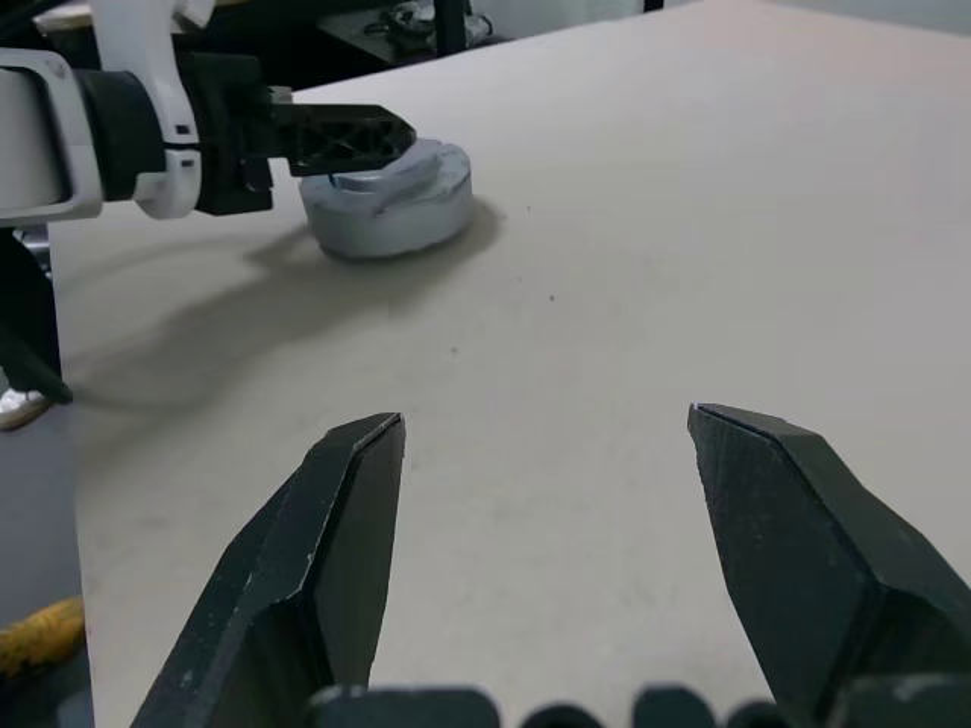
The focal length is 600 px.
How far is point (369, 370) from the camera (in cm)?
24.9
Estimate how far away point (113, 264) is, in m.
0.329
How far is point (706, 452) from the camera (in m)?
0.098
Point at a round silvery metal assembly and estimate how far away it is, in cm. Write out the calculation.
Location: (410, 205)
Edges: (311, 230), (469, 178)
Apparent size = sqrt((469 - 311)^2 + (230 - 178)^2) = 166 px
Real size ≈ 8.7 cm
Distance = focal length * real size / apparent size = 600 * 8.7 / 166 = 31.4 cm
